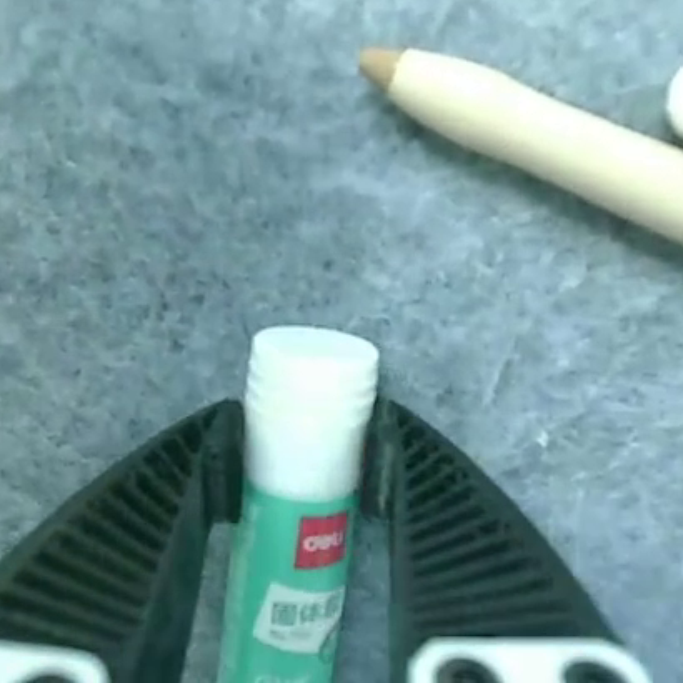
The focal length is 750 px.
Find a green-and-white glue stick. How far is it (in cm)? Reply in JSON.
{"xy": [305, 467], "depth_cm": 10.9}
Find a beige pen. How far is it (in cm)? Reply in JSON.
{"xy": [580, 159], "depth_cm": 10.1}
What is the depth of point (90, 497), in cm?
10.0
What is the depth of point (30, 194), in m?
0.130
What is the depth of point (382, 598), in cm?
13.0
